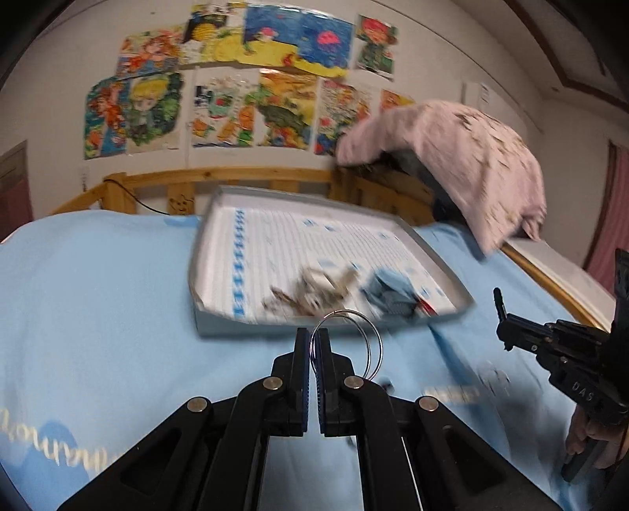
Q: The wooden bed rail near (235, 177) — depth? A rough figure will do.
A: 91 centimetres
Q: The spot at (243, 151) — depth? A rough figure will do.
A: 91 centimetres
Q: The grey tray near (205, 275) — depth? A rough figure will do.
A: 23 centimetres
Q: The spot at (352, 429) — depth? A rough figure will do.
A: 6 centimetres
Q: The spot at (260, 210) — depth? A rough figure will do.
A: 38 centimetres
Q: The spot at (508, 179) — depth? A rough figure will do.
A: 38 centimetres
